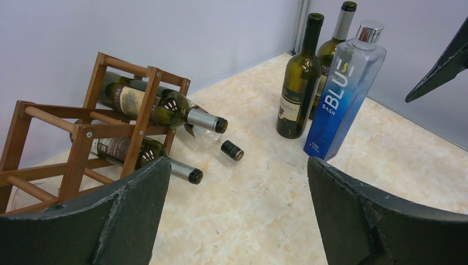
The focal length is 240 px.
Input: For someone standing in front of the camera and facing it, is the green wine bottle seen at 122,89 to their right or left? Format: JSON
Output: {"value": "right"}
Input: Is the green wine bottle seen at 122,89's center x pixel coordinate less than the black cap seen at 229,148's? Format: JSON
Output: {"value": "yes"}
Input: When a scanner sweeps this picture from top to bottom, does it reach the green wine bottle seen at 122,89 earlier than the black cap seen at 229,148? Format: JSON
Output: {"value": "yes"}
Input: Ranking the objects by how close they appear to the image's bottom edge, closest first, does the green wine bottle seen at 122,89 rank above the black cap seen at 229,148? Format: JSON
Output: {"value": "no"}
